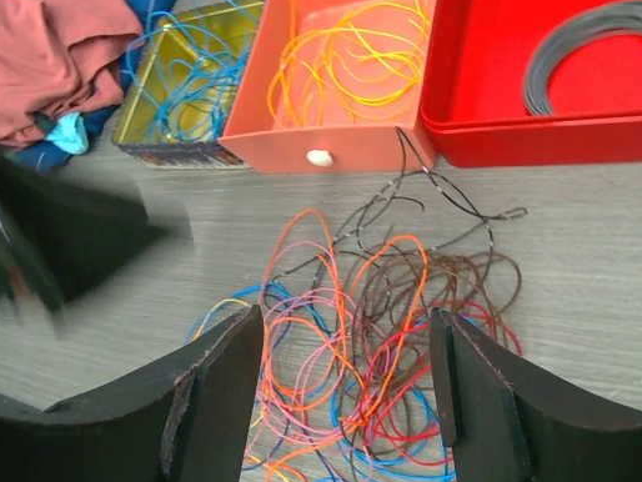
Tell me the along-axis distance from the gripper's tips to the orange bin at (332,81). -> Close to 365 millimeters.
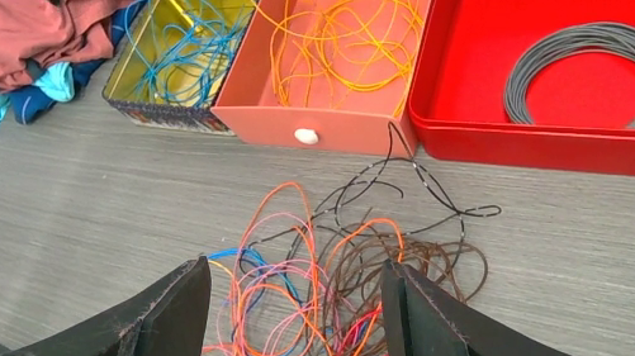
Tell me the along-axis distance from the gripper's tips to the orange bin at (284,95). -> Close to 346 millimeters.
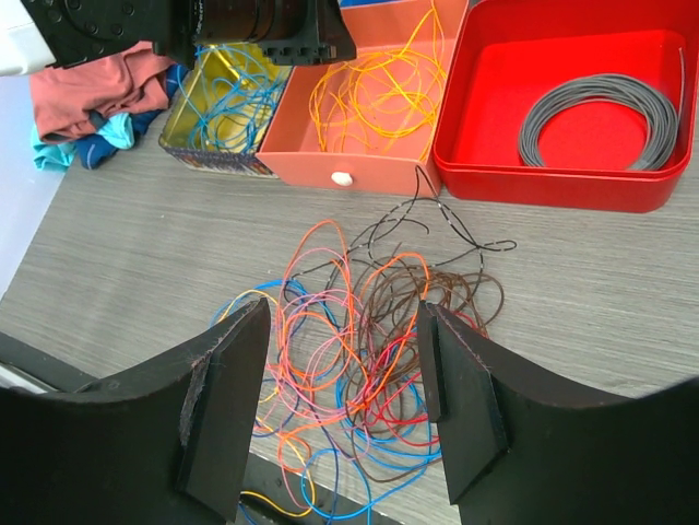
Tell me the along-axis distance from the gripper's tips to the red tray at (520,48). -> Close to 364 millimeters.
